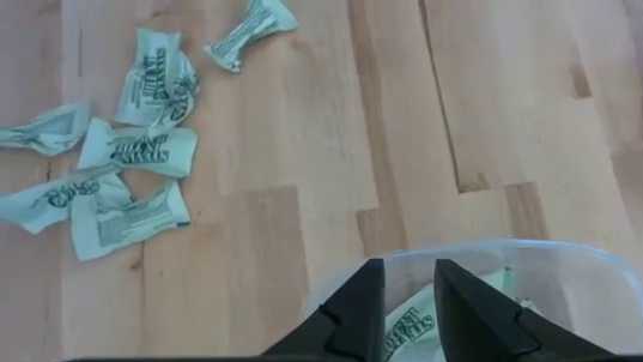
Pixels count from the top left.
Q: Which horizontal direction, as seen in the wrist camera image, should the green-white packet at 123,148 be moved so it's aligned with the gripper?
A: Right
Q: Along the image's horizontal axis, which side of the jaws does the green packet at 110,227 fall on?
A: Left
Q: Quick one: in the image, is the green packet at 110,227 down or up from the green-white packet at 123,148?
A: Down
